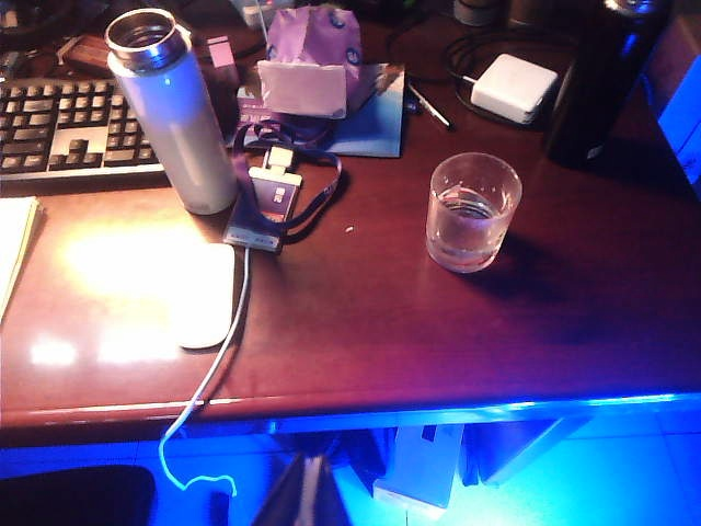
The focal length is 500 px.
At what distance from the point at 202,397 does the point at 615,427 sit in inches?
48.48

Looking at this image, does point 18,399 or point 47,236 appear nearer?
point 18,399

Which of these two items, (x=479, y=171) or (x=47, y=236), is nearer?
(x=479, y=171)

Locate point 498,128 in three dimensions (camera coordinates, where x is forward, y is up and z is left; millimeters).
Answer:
(602, 164, -168)

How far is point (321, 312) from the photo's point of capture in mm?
479

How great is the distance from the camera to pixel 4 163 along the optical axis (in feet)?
1.82

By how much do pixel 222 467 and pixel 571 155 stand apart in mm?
1124

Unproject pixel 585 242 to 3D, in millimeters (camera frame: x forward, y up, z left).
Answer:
(514, 22, -232)

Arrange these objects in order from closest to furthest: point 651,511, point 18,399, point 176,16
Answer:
1. point 18,399
2. point 176,16
3. point 651,511

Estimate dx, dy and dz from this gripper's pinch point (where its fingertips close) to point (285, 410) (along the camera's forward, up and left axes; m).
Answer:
(0.342, -0.090, 0.056)

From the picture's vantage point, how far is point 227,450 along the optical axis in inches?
50.86

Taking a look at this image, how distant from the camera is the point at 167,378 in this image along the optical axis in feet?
1.48

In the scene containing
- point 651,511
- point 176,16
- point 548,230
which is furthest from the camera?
point 651,511

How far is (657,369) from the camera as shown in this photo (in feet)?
1.46

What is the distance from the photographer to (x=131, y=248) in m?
0.52

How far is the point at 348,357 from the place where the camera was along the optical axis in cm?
45.5

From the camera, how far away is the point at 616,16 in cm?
42.3

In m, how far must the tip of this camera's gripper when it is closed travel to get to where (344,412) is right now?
0.35

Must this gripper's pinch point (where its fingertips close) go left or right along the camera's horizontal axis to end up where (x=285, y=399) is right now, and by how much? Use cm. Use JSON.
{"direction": "left", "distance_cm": 5.6}

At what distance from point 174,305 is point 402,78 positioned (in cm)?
38.8

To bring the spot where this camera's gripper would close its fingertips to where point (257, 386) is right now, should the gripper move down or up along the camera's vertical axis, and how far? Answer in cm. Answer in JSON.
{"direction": "down", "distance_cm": 7.1}

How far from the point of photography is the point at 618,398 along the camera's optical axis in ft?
1.42

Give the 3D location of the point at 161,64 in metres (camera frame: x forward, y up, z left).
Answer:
(0.389, 0.156, 0.154)

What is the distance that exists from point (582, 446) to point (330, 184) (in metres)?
1.11

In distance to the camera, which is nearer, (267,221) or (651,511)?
(267,221)

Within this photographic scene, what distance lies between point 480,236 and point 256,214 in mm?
236

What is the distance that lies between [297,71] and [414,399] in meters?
0.36
